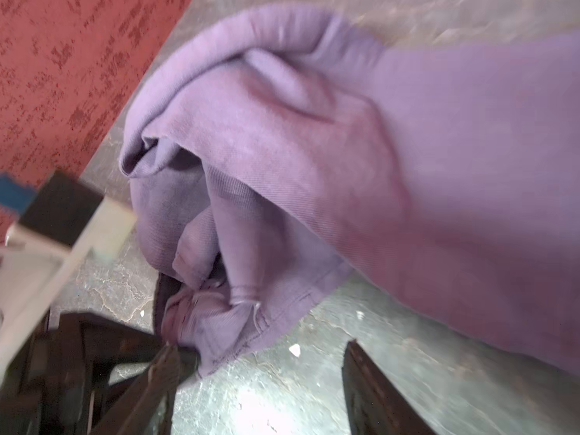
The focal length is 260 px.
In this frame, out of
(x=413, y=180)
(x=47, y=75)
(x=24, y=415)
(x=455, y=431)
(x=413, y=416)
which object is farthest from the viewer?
(x=47, y=75)

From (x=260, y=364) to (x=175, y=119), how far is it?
0.20m

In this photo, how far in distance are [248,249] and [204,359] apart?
8.6cm

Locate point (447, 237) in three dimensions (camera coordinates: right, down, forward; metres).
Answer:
(0.114, 0.013, 0.212)

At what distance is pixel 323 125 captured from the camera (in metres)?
0.20

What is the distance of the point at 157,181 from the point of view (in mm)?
235

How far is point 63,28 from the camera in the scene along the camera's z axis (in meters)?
0.41

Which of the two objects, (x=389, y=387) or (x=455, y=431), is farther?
(x=455, y=431)

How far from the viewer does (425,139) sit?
242mm

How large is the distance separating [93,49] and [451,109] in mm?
602

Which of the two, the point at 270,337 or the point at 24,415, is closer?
the point at 24,415

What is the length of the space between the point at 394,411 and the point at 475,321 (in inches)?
5.95

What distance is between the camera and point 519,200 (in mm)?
204

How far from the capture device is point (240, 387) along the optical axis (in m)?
0.23

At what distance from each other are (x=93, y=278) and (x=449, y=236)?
43.6 centimetres

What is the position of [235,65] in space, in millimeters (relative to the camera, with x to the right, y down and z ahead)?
(-44, -112, 201)

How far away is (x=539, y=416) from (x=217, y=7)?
0.63 m

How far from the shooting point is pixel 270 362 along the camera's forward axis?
22.6 cm

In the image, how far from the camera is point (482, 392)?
177 mm

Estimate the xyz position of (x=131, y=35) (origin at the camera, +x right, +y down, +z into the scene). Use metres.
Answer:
(-0.332, -0.356, 0.503)

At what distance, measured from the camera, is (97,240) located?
0.419 ft

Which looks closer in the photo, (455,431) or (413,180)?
(455,431)

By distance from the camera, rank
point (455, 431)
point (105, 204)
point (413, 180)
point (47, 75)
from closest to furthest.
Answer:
point (105, 204)
point (455, 431)
point (413, 180)
point (47, 75)
